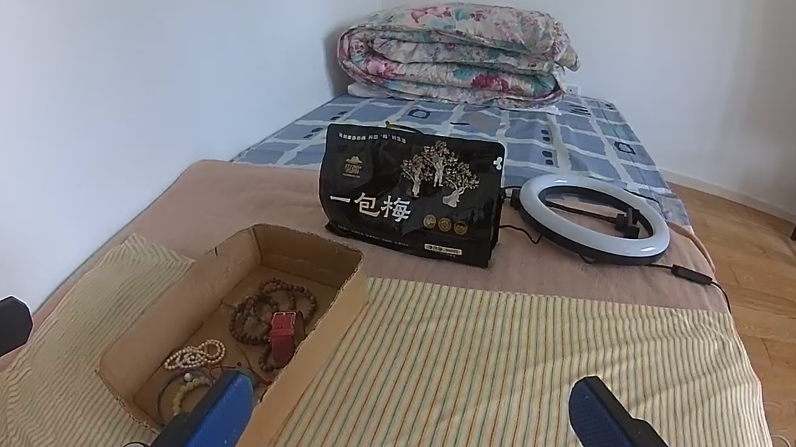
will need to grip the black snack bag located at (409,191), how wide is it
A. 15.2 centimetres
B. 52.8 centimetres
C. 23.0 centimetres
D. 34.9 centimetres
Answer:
A. 15.2 centimetres
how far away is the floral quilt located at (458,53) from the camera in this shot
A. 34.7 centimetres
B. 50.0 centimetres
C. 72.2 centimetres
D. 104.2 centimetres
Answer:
D. 104.2 centimetres
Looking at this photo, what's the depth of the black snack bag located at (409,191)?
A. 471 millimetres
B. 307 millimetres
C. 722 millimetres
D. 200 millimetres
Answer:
A. 471 millimetres
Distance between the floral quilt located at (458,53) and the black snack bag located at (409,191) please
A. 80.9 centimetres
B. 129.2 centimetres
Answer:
A. 80.9 centimetres
